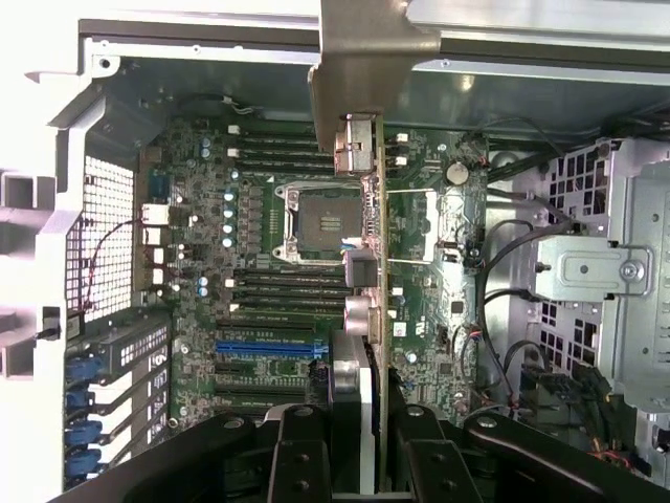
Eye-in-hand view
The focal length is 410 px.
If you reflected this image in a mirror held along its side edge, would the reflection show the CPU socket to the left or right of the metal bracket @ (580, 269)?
right
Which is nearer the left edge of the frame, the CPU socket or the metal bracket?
the CPU socket
